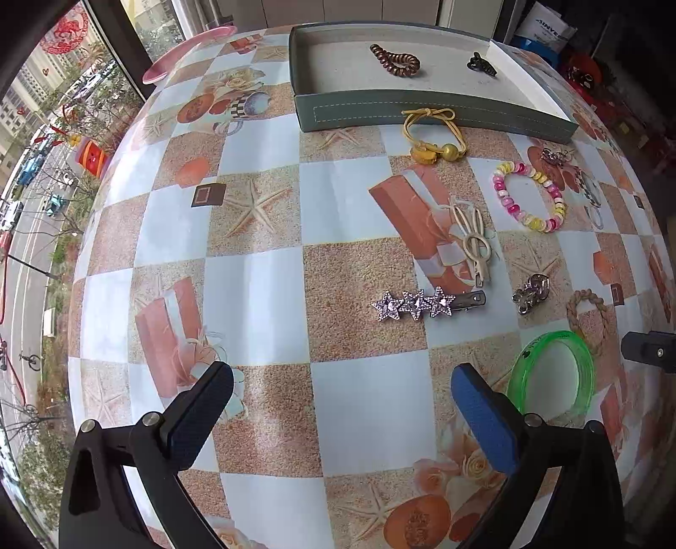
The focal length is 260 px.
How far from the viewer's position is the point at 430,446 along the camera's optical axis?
0.116 meters

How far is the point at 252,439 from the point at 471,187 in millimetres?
211

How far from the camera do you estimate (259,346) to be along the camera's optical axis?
134mm

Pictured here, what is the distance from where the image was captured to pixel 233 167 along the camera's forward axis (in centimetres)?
16.5

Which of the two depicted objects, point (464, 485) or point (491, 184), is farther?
point (491, 184)

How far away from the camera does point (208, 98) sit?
19.1 cm

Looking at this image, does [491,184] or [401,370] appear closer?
[401,370]

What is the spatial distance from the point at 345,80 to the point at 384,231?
173 mm

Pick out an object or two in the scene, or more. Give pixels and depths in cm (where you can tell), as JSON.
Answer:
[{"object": "star hair clip", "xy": [416, 304], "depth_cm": 13.3}, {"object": "cream bunny clip", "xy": [471, 241], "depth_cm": 14.4}, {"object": "grey-green tray", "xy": [366, 111], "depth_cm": 15.9}, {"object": "yellow hair tie", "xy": [435, 135]}, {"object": "brown coil tie", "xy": [395, 61]}, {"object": "green bangle", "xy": [554, 372]}]

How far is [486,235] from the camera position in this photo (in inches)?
5.80

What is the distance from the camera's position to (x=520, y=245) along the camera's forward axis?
5.68 inches

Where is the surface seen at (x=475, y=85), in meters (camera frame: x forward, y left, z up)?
(0.190, -0.147, 0.223)

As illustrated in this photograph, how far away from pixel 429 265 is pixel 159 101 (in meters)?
0.352

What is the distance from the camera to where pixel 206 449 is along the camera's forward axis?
115mm

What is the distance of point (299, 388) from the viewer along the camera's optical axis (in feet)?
0.417

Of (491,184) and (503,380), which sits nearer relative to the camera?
(503,380)

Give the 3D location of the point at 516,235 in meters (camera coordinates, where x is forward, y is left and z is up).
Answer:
(0.146, -0.120, 0.037)

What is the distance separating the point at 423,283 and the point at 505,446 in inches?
3.84
